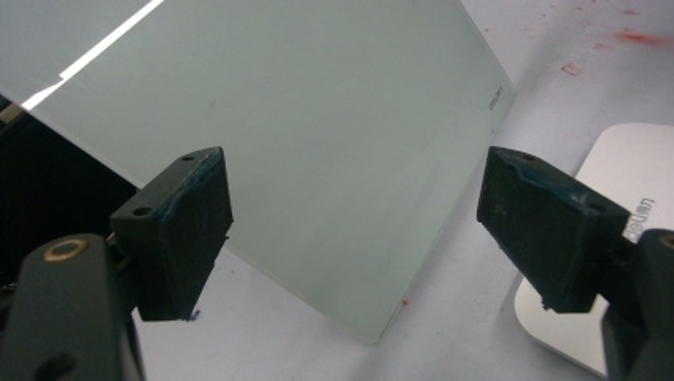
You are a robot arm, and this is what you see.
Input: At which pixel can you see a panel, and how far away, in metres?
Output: x=318, y=150, 0.176m
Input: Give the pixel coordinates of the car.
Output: Not in view
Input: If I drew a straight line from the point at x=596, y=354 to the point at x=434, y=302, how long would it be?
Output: 0.077m
